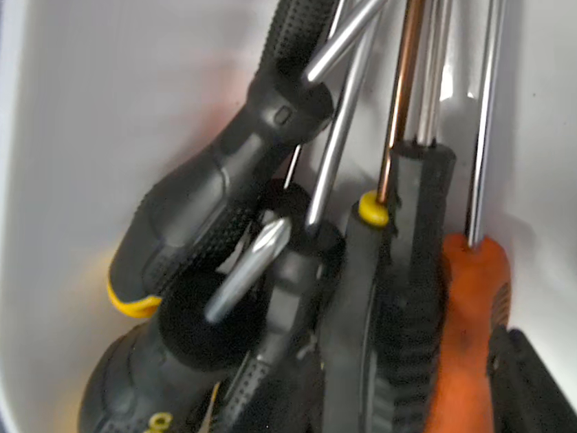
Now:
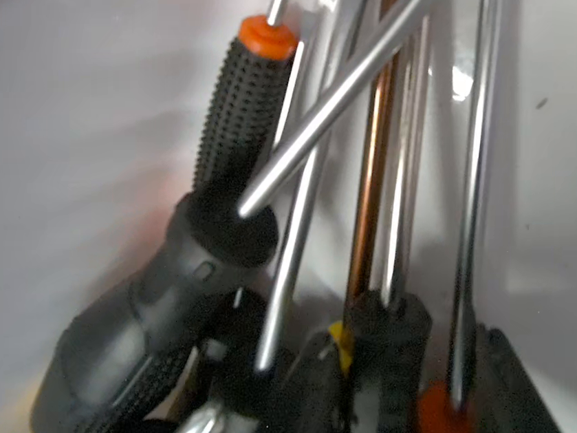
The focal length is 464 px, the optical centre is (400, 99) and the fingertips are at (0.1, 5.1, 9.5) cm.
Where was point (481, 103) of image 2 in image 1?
out of view
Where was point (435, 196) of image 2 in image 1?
[456, 76]
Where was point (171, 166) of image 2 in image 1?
[236, 62]
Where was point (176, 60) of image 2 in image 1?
out of view
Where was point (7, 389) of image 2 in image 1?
[90, 252]
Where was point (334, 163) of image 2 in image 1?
[376, 55]
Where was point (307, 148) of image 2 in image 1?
[363, 23]
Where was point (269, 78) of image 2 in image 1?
out of view
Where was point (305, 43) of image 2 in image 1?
out of view
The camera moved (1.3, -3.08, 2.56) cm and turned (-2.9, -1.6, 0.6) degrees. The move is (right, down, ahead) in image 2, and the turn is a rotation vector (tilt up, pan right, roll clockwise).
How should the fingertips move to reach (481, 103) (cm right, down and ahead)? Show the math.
Same point in image 1: out of view, so can't triangulate
Estimated depth ≈ 9.4 cm
Right of the camera = (x - centre x) · depth / focal length = (481 - 400) · 9.4 / 464 = 1.6 cm
Down from the camera = (y - centre y) · depth / focal length = (103 - 99) · 9.4 / 464 = 0.1 cm
Offset = (right, down, depth) - fingertips = (1.6, 0.1, 9.4) - (0.1, 5.1, 9.5) = (1.5, -5.0, -0.1) cm
Would the fingertips close on that exact spot? no
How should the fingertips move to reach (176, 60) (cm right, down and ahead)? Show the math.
Same point in image 1: out of view, so can't triangulate
Estimated depth ≈ 10.2 cm
Right of the camera = (x - centre x) · depth / focal length = (176 - 400) · 10.2 / 464 = -4.9 cm
Down from the camera = (y - centre y) · depth / focal length = (60 - 99) · 10.2 / 464 = -0.9 cm
Offset = (right, down, depth) - fingertips = (-4.9, -0.9, 10.2) - (0.1, 5.1, 9.5) = (-5.0, -6.0, 0.7) cm
Would the fingertips close on that exact spot? no
